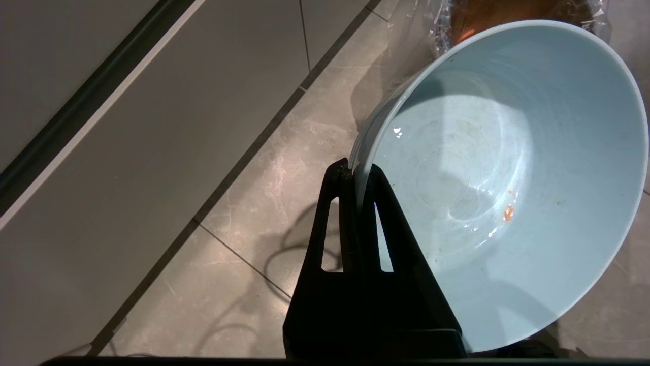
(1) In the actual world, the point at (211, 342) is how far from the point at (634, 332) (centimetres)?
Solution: 80.6cm or so.
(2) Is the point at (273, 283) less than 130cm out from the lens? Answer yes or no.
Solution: Yes
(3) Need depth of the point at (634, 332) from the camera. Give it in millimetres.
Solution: Approximately 627mm.
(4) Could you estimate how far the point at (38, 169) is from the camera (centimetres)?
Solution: Close to 25.5cm.
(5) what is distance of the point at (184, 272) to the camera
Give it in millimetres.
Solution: 648mm, roughly.
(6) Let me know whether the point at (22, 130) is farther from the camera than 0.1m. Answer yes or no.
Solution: Yes
